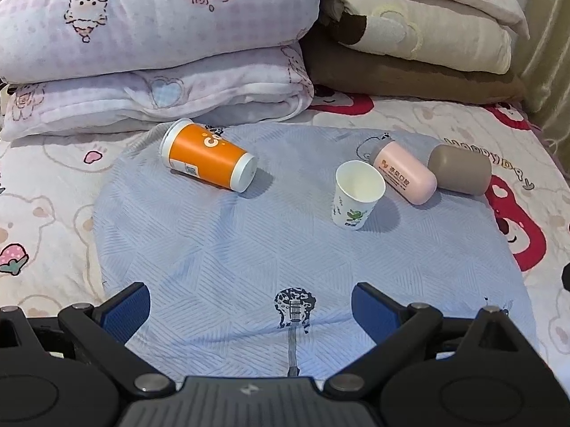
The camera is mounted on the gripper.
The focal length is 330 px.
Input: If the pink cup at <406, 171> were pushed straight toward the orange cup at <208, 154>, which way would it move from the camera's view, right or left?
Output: left
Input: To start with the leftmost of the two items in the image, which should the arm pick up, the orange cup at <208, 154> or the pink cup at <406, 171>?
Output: the orange cup
